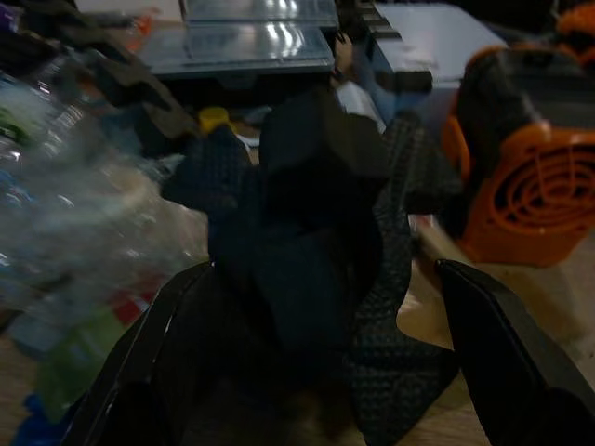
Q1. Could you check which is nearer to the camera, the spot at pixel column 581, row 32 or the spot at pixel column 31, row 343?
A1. spot at pixel column 31, row 343

